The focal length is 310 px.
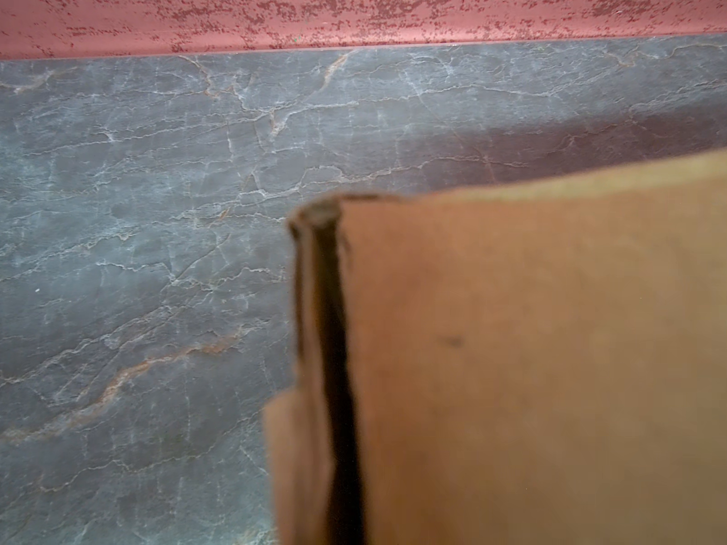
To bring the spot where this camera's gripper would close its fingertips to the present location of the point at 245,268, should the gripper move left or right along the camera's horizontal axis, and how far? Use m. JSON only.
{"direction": "left", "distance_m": 0.082}

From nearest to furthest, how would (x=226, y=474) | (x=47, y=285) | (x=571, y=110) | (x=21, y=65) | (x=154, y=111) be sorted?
(x=226, y=474) → (x=47, y=285) → (x=571, y=110) → (x=154, y=111) → (x=21, y=65)

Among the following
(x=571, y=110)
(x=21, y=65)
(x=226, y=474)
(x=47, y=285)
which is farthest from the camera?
(x=21, y=65)

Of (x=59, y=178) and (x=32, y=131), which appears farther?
(x=32, y=131)

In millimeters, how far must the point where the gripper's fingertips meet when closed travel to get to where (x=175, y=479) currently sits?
137

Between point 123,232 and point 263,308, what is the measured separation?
0.121 meters

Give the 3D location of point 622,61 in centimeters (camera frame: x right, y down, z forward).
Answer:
(22.4, -17.1, 25.5)

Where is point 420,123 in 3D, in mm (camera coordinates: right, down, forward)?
(46, -113, 244)

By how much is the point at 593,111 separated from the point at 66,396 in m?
0.409

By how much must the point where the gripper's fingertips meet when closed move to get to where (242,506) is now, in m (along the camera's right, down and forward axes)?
(-0.065, 0.063, 0.066)

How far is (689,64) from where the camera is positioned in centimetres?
24.9

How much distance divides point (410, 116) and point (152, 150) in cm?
20.9

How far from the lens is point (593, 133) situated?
0.230m

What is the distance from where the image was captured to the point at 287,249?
21.2 centimetres

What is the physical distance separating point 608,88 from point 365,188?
219 millimetres

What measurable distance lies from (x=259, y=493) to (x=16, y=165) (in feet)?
1.005

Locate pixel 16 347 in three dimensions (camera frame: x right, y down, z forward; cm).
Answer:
(-21.7, 4.4, 20.0)

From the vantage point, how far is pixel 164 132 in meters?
0.257

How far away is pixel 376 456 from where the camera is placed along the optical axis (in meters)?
0.104

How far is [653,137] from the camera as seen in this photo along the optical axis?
22.6cm

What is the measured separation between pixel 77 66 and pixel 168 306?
0.854ft

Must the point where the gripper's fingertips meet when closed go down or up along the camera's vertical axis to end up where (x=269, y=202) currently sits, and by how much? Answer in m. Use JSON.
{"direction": "up", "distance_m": 0.098}

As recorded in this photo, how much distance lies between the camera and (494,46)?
0.885 ft

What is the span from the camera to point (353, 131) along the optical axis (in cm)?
24.6

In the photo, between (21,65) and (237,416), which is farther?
(21,65)

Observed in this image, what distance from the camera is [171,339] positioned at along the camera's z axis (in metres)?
0.195

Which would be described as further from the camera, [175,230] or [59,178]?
[59,178]
